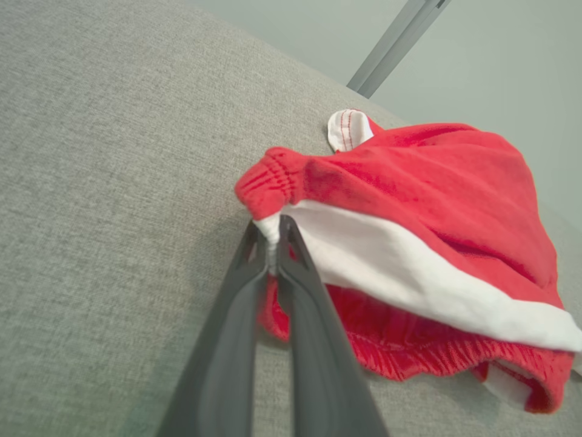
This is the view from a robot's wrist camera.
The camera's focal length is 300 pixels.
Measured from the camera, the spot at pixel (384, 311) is 13.5 cm away.
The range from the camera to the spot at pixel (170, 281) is 10.6 cm.
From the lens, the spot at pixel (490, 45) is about 60.5 cm away.
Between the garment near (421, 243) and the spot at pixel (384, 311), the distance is 4.4 cm.
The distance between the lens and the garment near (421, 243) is 10.7 cm.
